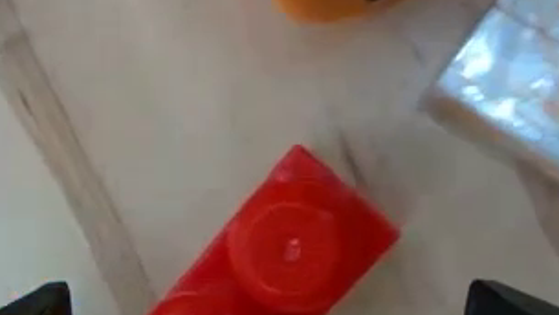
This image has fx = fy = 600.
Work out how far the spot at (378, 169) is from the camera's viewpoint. Around 15.1 cm.
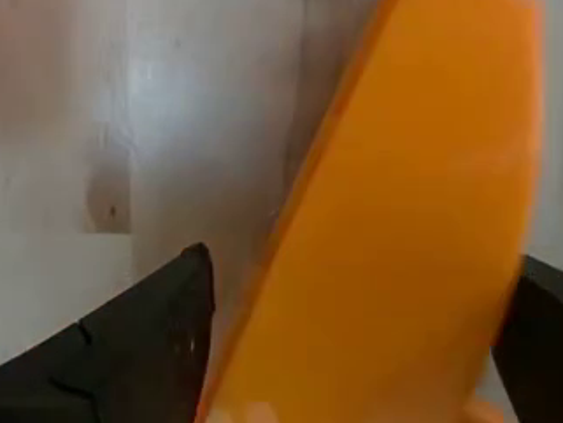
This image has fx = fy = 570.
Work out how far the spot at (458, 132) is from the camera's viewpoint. Around 8.1 cm.
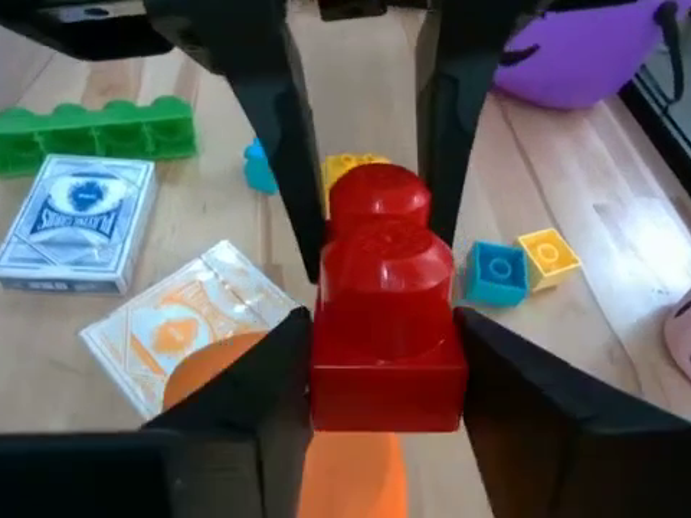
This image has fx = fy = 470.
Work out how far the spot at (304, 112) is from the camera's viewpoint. Around 12.0 cm.
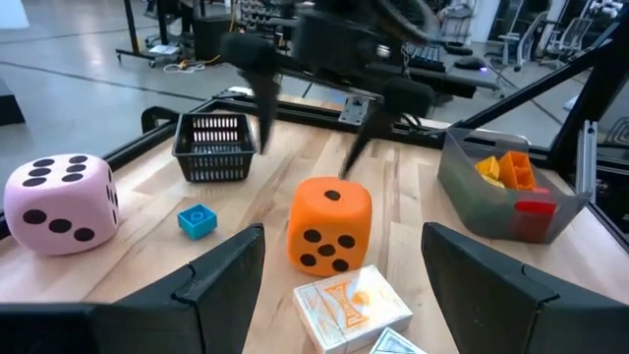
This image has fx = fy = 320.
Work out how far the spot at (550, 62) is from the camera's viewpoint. Around 509.6 cm.
